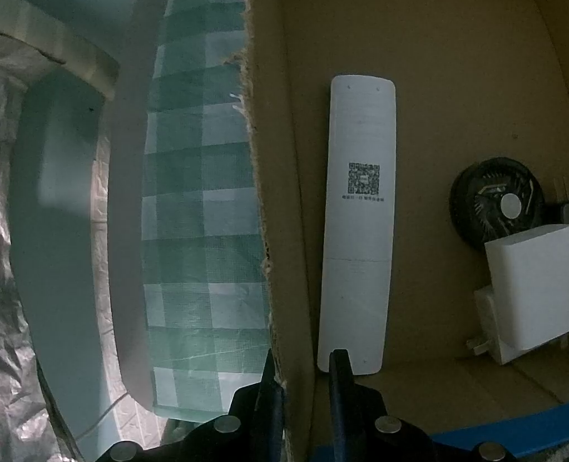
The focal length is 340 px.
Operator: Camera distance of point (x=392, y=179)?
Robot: 7.5 inches
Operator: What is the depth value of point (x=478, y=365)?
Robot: 6.8 inches
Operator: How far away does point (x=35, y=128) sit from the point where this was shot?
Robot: 14.0 inches
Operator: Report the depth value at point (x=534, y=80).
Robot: 7.3 inches
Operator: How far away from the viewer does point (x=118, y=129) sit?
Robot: 8.9 inches
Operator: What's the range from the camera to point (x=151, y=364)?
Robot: 8.6 inches
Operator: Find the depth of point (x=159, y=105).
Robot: 8.7 inches
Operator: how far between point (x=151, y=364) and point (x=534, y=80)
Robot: 13.9 inches
